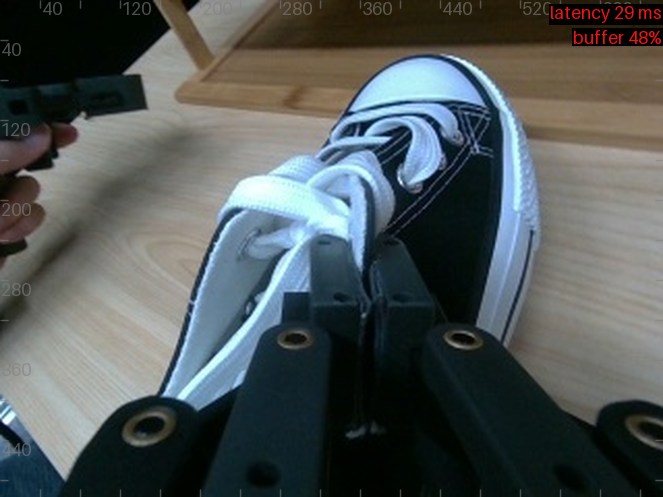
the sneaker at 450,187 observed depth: 16.6 centimetres.
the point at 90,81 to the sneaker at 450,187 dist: 23.5 centimetres.
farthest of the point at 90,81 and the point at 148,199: The point at 148,199.
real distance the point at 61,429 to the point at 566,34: 36.5 centimetres.
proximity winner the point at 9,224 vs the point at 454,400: The point at 454,400.
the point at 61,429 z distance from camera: 23.1 centimetres.
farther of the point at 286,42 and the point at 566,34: The point at 286,42.
